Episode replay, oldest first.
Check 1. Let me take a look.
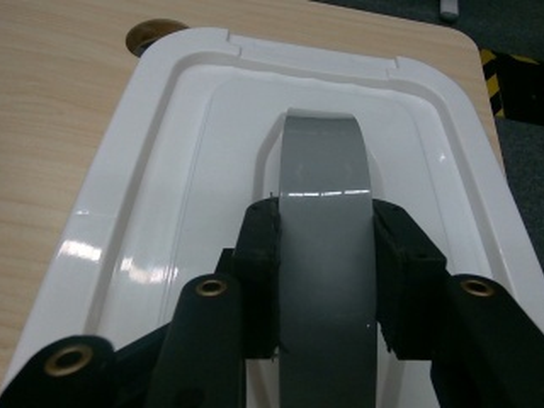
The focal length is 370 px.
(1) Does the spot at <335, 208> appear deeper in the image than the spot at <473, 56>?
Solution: nope
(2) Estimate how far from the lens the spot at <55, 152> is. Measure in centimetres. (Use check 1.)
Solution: 22.0 cm
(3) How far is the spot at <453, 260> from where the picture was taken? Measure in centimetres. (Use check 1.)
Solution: 18.8 cm
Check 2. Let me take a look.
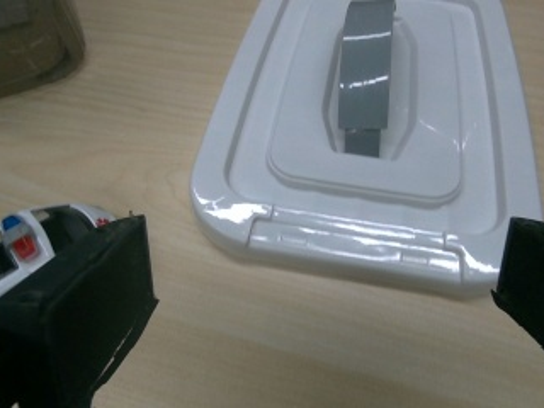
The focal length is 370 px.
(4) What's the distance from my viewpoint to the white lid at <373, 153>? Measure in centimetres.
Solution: 18.4 cm
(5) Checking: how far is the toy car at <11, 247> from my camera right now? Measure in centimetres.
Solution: 13.5 cm
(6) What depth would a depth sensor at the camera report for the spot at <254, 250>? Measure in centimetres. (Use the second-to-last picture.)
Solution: 7.5 cm
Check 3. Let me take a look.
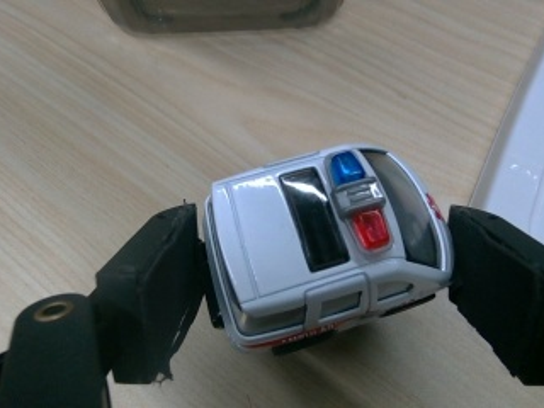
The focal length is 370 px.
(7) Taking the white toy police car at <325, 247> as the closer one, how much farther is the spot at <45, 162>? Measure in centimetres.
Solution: 8.7 cm
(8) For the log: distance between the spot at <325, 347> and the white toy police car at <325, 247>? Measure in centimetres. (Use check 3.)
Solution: 6.5 cm
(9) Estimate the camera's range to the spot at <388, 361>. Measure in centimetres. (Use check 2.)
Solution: 14.6 cm
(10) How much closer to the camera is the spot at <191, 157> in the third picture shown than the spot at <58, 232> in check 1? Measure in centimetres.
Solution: 3.5 cm
